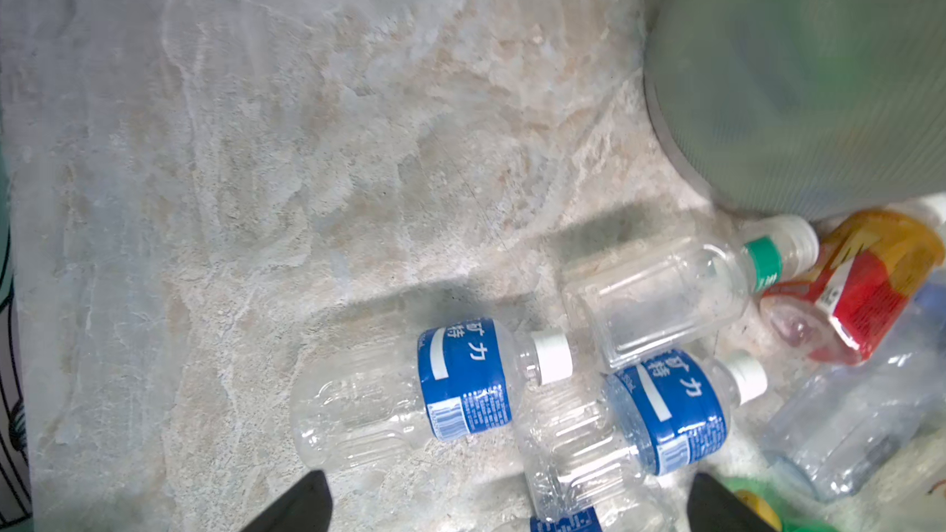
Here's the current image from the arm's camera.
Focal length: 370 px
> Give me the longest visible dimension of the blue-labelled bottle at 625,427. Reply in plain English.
The longest measurement of the blue-labelled bottle at 625,427 is around 169mm.
